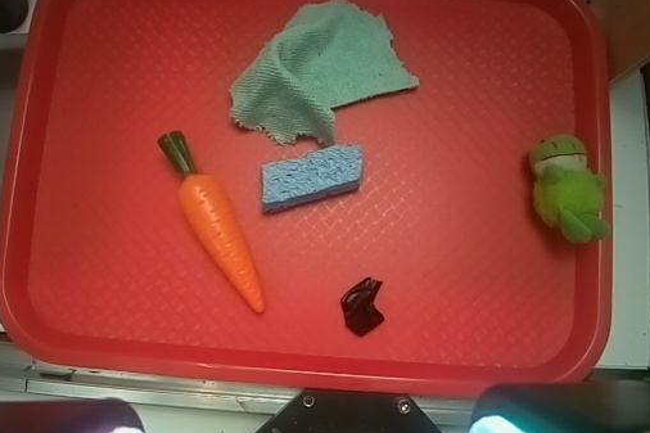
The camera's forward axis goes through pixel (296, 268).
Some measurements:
Operator: in camera coordinates (x right, y down, z forward), what is the position of the blue sponge? use cm.
Robot: (0.9, -5.8, 27.0)
Operator: Please state where the toy carrot is relative to the camera as three numbers (x, y, z) in cm, using axes x right, y down, z forward.
Robot: (-5.0, -2.7, 27.3)
